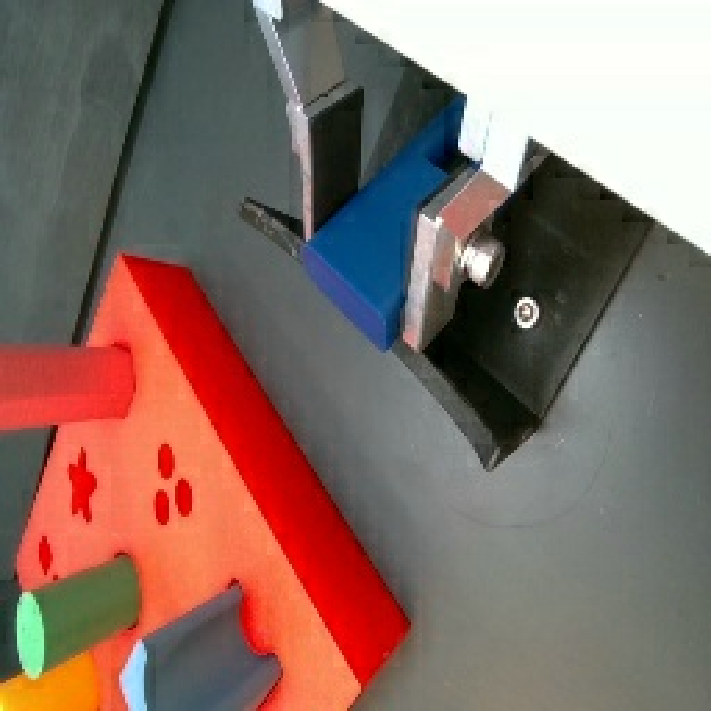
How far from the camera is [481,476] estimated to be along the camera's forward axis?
0.643 ft

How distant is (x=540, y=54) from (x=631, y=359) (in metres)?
0.13

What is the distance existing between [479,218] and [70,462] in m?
0.30

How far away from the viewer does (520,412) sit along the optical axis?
0.545ft

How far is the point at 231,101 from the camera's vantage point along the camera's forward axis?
0.28 m

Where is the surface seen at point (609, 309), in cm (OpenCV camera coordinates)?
(10.3, -1.4, 16.9)

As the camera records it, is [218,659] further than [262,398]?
No

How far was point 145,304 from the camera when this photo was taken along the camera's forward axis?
25.2 centimetres

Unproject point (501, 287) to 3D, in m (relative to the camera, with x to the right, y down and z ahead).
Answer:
(0.065, -0.023, 0.185)

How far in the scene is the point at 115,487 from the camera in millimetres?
268

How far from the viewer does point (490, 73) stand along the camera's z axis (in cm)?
7.3

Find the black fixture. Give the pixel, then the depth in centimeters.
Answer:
(537, 367), 17.7 centimeters

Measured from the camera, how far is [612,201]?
6.41 inches

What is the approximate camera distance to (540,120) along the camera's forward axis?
0.07 m

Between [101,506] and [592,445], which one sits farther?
[101,506]

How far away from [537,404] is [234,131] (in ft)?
0.73

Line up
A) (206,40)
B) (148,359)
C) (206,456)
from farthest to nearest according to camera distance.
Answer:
(206,40) > (148,359) > (206,456)

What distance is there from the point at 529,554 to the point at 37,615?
23.7 cm
